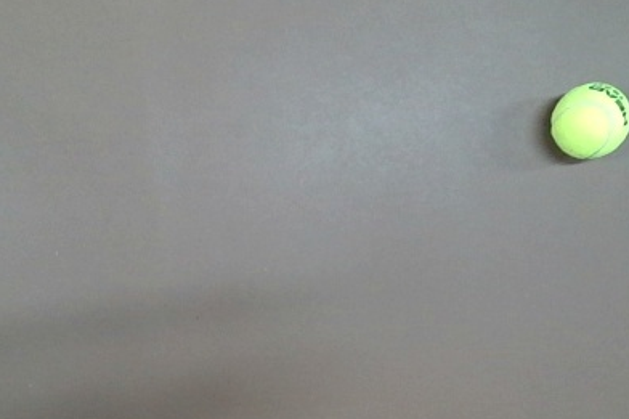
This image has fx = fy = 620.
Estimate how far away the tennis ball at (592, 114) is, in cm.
53.0
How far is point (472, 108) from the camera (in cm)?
59.3
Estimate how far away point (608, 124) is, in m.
0.538
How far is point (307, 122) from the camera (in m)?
0.597
